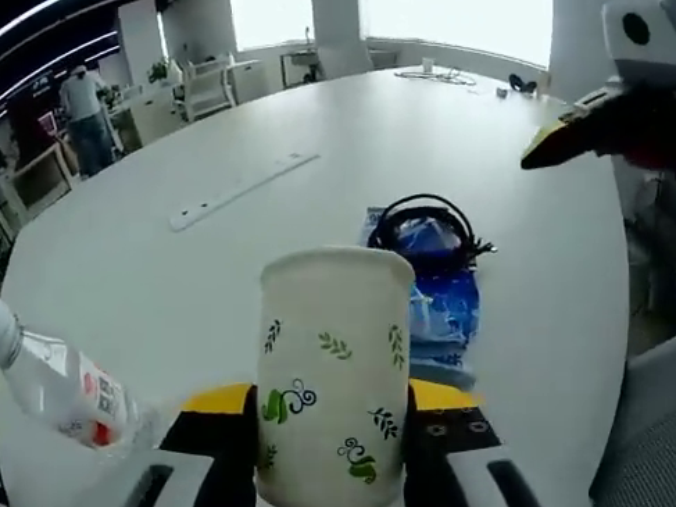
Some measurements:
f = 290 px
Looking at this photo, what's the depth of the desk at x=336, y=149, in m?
The z-distance from the camera to the desk at x=336, y=149 is 0.534 m.
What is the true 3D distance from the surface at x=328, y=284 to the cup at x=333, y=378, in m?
Measured in 3D, the distance from the surface at x=328, y=284 to the cup at x=333, y=378 is 0.025 m.
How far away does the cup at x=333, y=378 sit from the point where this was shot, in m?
Relative to the camera, the cup at x=333, y=378 sits at a depth of 0.072 m.
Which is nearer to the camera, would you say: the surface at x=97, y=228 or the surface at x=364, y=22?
Of the surface at x=97, y=228 and the surface at x=364, y=22, the camera is closer to the surface at x=97, y=228.
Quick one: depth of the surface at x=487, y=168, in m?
The range from the camera to the surface at x=487, y=168 is 0.462 m.
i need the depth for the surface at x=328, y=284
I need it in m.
The photo places the surface at x=328, y=284 at a depth of 0.079 m.
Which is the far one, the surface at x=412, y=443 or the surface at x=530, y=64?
In this photo, of the surface at x=412, y=443 and the surface at x=530, y=64, the more distant one is the surface at x=530, y=64.
